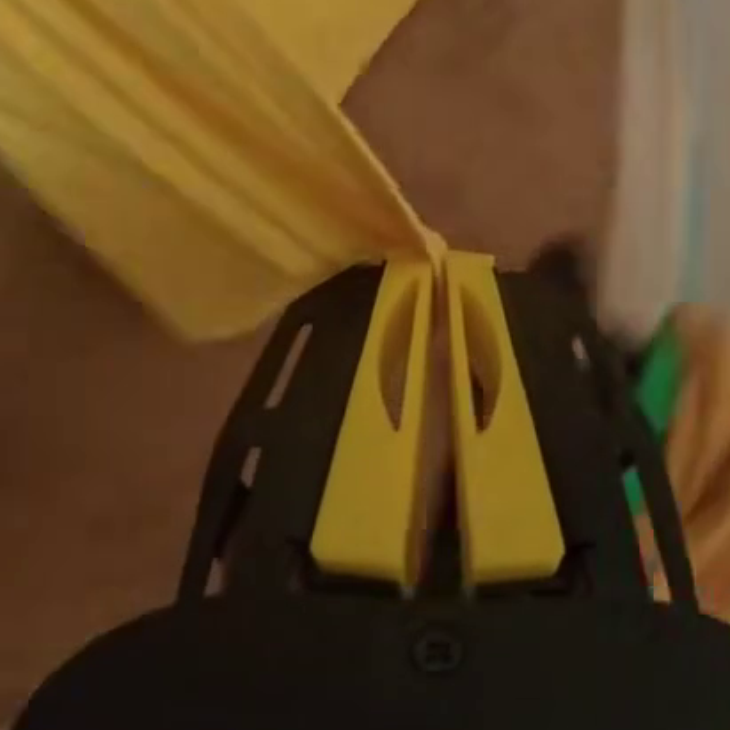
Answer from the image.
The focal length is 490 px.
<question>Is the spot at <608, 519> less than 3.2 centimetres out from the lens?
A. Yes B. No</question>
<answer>B</answer>
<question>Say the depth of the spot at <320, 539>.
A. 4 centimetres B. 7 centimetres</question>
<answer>B</answer>
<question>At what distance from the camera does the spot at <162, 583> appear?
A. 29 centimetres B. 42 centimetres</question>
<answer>A</answer>
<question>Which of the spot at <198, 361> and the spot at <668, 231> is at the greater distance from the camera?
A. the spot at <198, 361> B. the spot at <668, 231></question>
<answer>B</answer>
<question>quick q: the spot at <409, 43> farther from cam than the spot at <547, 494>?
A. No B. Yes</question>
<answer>B</answer>
